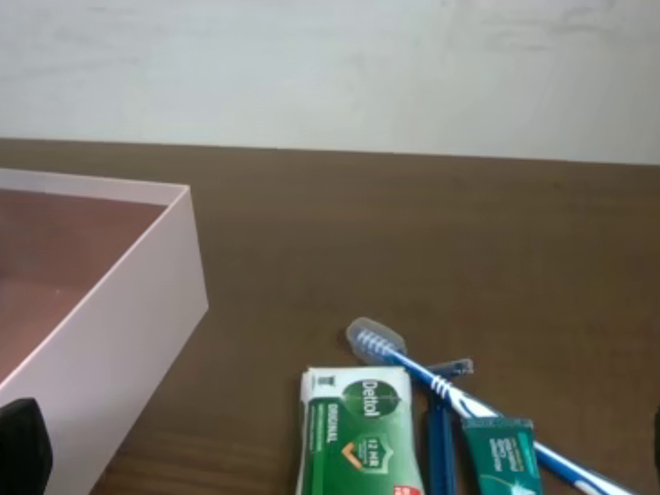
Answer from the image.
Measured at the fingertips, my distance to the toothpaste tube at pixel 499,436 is 0.214 m.
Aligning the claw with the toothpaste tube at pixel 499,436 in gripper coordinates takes 0.080 m right and 0.141 m down.
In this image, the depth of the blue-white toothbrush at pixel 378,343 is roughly 0.334 m.
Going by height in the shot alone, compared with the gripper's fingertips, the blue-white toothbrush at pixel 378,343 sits higher.
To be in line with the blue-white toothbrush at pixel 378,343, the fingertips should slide 0.026 m right.
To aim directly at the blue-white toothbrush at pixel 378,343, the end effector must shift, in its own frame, down.
